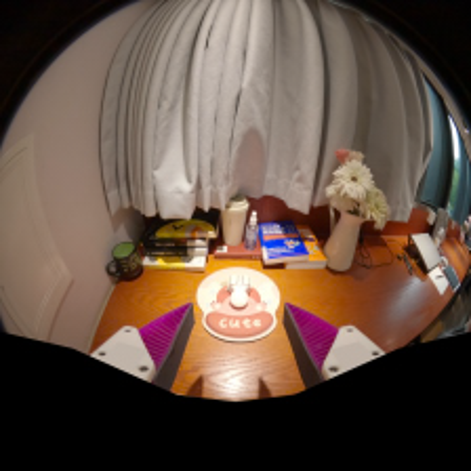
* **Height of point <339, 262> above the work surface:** 39mm
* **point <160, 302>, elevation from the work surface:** 0mm
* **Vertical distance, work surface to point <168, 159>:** 340mm
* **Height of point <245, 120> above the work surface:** 431mm
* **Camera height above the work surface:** 421mm
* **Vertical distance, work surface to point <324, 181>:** 274mm
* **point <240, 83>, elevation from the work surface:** 534mm
